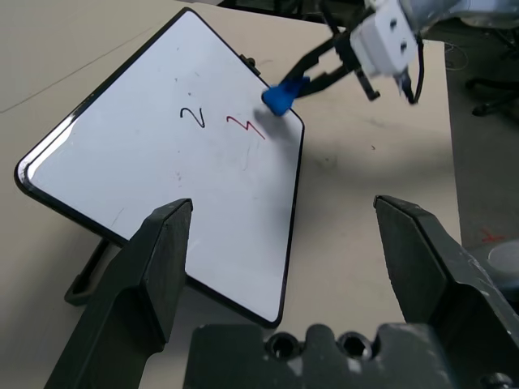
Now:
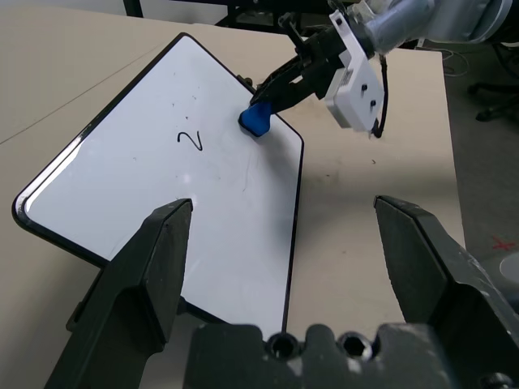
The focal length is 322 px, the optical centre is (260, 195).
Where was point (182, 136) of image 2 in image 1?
[185, 112]
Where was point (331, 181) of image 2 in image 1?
[330, 166]
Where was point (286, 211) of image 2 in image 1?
[286, 193]
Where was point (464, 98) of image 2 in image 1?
[461, 92]
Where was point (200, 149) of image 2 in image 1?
[203, 126]
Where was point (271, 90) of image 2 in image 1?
moved
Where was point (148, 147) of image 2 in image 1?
[151, 121]
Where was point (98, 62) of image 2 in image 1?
[95, 38]
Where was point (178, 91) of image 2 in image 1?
[181, 67]
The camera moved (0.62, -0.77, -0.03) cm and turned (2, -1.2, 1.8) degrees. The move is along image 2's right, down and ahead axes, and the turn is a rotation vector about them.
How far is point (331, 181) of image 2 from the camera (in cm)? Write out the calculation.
In image 1: (330, 166)
Lens distortion: small
Corrected for the turn = (330, 166) rotated by (-2, 1.2, -1.8) degrees = (336, 175)
Parallax in y = 175 − 181 = -6 px, too small to triangulate
Depth ≈ 37.7 cm
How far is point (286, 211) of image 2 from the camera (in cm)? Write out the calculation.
In image 1: (286, 193)
Lens distortion: small
Corrected for the turn = (286, 193) rotated by (-2, 1.2, -1.8) degrees = (293, 203)
Parallax in y = 203 − 211 = -8 px, too small to triangulate
Depth ≈ 32.7 cm
